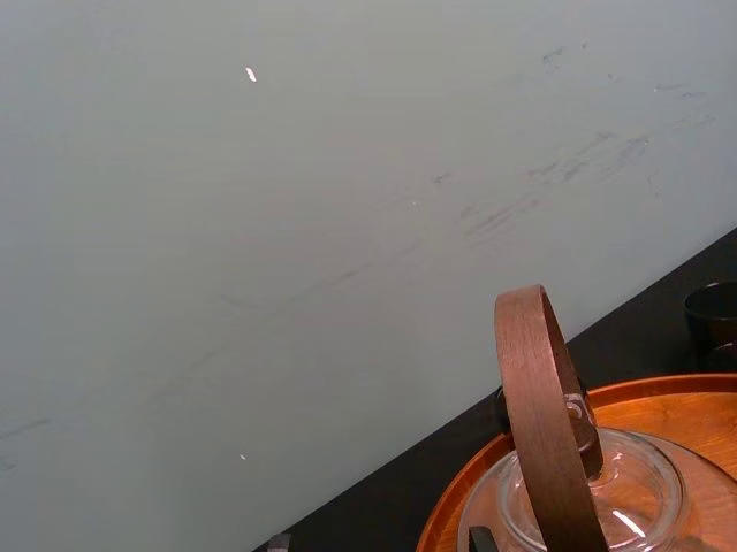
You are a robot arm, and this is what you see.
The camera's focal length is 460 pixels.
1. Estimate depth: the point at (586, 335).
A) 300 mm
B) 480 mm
B
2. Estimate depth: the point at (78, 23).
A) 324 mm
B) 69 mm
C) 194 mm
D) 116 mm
A
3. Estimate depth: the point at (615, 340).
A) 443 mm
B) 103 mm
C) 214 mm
A
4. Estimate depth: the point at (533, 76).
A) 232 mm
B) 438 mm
B
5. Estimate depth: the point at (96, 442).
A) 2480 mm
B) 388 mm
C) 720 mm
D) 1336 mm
B
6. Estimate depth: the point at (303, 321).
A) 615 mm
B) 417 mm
B
